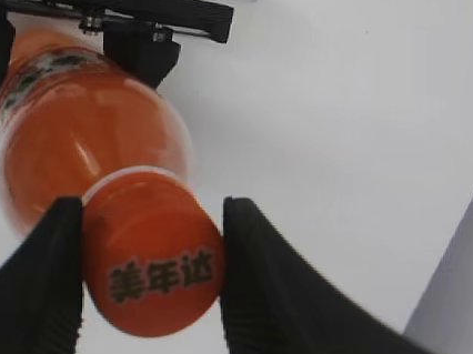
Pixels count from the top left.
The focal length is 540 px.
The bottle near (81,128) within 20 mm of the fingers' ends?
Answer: no
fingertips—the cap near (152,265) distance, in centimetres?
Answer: around 1.4 cm
